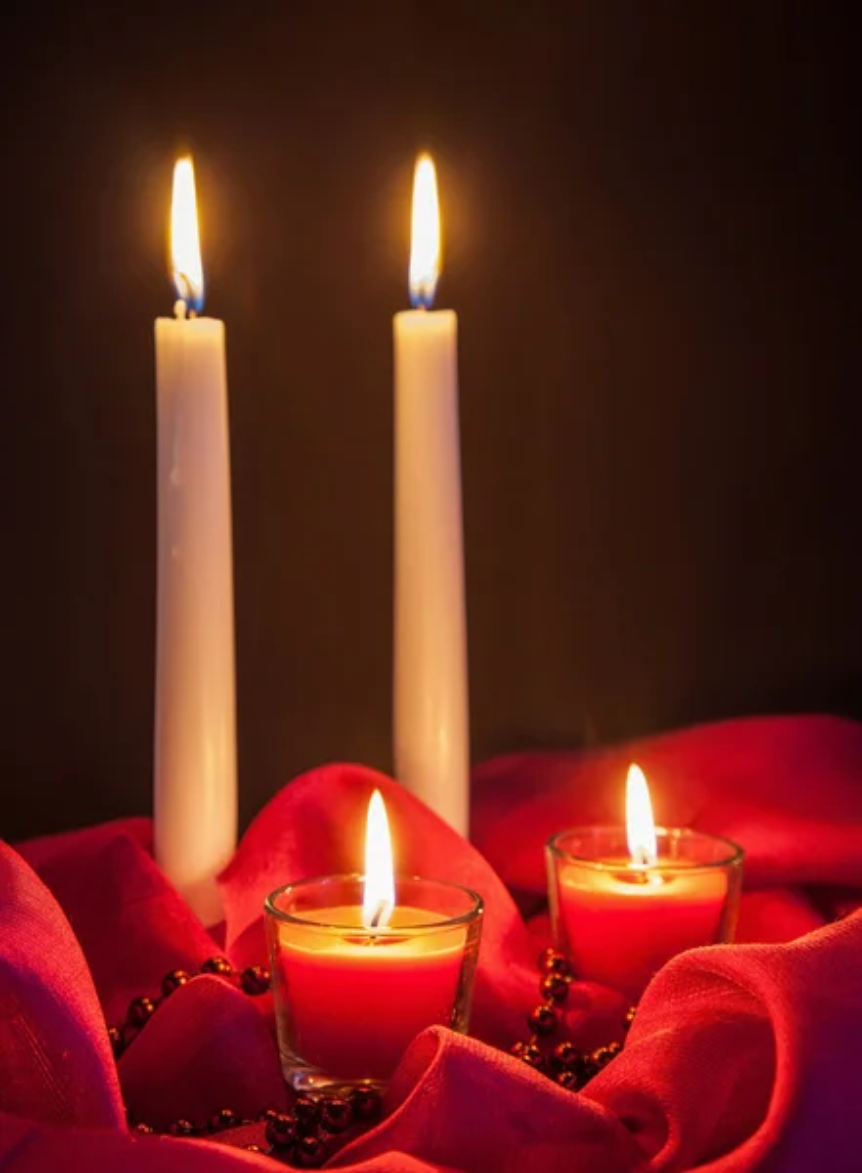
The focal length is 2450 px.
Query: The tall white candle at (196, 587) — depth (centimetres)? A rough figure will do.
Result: Somewhere near 64 cm.
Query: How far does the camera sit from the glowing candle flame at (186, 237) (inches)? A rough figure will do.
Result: 25 in from the camera.
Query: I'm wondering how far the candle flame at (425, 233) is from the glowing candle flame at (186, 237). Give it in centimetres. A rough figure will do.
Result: Roughly 6 cm.
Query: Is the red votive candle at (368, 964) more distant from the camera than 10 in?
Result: yes
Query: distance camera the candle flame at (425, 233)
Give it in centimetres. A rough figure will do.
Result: Maybe 66 cm.
